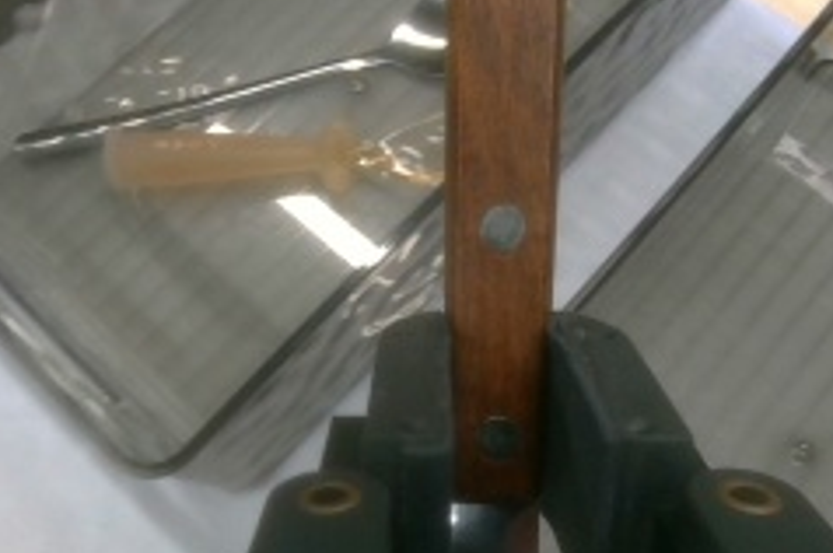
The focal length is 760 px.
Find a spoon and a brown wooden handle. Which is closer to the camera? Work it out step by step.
Spoon: at (411, 50), depth ~ 27.4 cm
Brown wooden handle: at (516, 201), depth ~ 8.2 cm
Compare the depths: 8.2 < 27.4
Closer: brown wooden handle
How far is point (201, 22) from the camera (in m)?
0.282
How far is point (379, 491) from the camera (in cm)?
6.9
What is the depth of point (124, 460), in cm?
16.2
